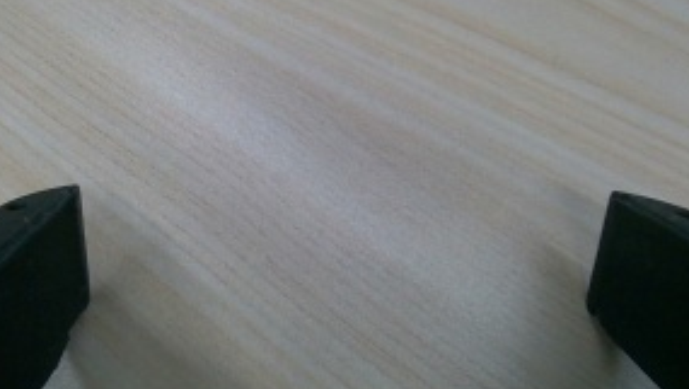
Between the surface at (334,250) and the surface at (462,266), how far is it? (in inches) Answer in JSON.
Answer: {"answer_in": 1.0}
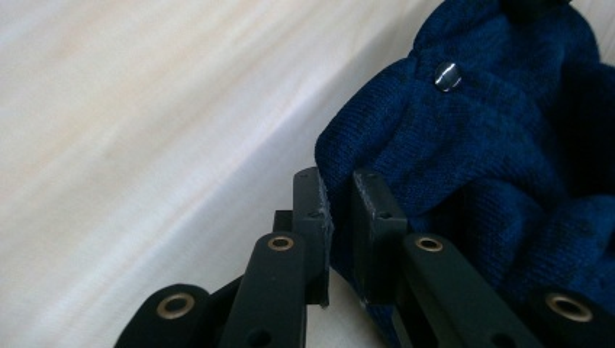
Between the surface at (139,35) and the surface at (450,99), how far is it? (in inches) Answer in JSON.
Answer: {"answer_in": 7.3}
